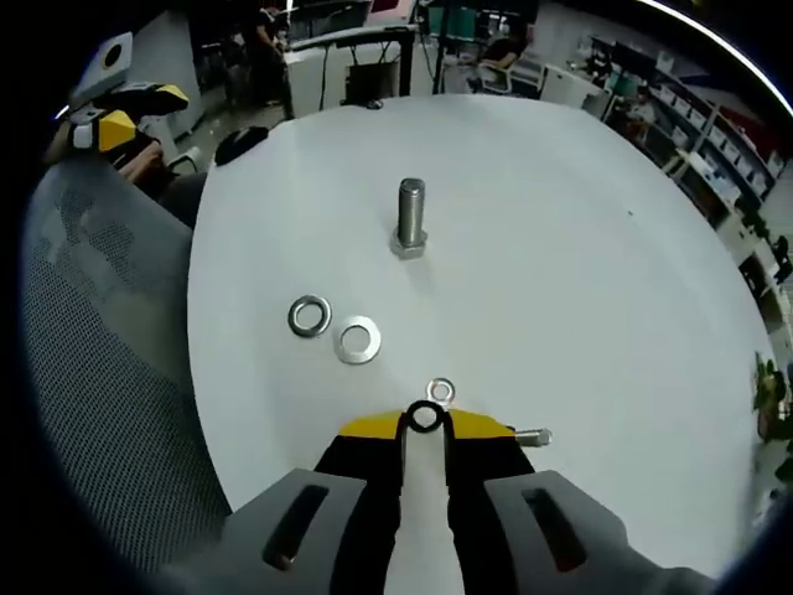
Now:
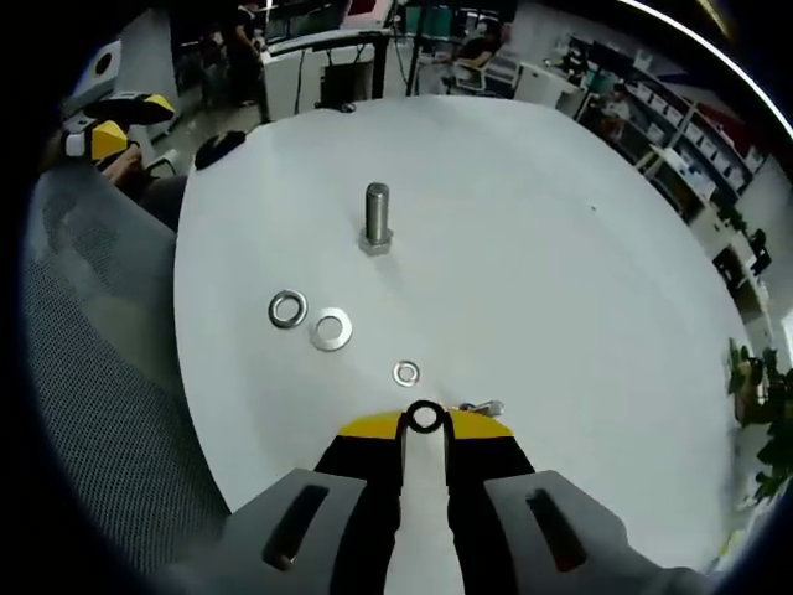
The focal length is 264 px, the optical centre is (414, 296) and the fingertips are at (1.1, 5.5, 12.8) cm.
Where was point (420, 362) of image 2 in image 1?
[455, 379]
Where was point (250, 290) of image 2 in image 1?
[271, 292]
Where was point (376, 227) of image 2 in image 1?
[409, 228]
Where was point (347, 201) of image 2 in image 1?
[376, 200]
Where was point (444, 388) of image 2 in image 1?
[481, 407]
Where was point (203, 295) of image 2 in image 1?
[220, 296]
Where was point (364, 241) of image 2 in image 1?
[396, 242]
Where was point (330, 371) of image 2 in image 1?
[355, 385]
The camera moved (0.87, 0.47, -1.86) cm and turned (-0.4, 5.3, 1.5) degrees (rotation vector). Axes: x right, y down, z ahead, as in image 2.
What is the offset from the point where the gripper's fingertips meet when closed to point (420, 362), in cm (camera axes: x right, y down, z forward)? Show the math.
In image 1: (455, 379)
Lens distortion: too large to triangulate
Depth ~ 19.6 cm
Right of the camera = (x - centre x) * depth / focal length = (420 - 414) * 19.6 / 264 = 0.4 cm
Down from the camera = (y - centre y) * depth / focal length = (362 - 296) * 19.6 / 264 = 4.9 cm
Offset = (right, down, depth) - fingertips = (0.4, 4.9, 19.6) - (1.1, 5.5, 12.8) = (-0.7, -0.6, 6.8) cm
If I closed now, would that point be between the fingertips? no
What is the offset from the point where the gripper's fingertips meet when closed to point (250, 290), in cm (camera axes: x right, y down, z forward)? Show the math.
In image 1: (271, 292)
Lens distortion: too large to triangulate
Depth ~ 20.8 cm
Right of the camera ~ -15.0 cm
Down from the camera ~ -0.5 cm
Offset = (right, down, depth) - fingertips = (-15.0, -0.5, 20.8) - (1.1, 5.5, 12.8) = (-16.1, -6.0, 8.0) cm
If I closed now, would that point be between the fingertips? no
